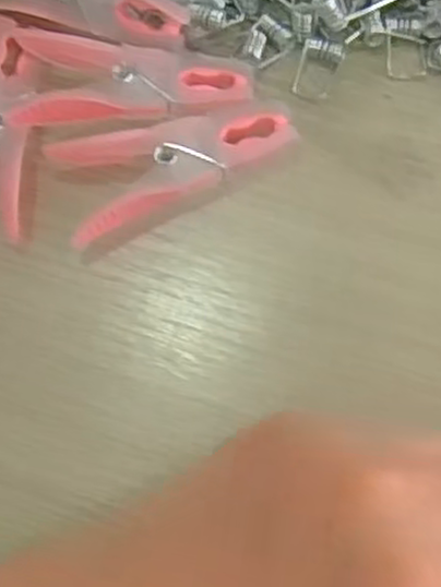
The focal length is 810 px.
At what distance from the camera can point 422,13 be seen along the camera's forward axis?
27.5 centimetres

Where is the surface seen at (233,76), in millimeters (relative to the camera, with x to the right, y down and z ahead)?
(4, -74, 272)

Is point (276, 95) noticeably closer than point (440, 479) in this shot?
No

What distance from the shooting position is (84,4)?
0.274 meters

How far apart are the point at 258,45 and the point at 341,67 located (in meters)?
0.030

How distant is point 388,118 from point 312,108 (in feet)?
0.085

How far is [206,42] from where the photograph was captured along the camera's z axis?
0.927ft

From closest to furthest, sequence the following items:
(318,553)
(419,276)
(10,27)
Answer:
(318,553) → (419,276) → (10,27)

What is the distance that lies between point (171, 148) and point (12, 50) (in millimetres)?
69

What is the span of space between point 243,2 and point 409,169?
0.085 metres

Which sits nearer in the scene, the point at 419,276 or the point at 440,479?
the point at 440,479

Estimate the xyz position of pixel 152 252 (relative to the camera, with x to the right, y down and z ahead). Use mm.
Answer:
(-22, -13, 263)

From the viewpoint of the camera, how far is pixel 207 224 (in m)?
0.264

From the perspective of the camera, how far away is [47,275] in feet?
0.862

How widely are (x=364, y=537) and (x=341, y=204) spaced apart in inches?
4.84

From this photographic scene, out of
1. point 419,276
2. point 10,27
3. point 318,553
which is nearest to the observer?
point 318,553

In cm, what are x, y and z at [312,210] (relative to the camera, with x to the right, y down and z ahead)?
(3.0, -2.7, 26.0)

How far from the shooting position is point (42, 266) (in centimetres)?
26.4

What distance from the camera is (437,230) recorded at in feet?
0.837

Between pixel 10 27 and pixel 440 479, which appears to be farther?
pixel 10 27

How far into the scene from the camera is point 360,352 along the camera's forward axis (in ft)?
0.797

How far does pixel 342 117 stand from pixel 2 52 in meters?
0.117

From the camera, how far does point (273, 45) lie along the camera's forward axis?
28.0cm
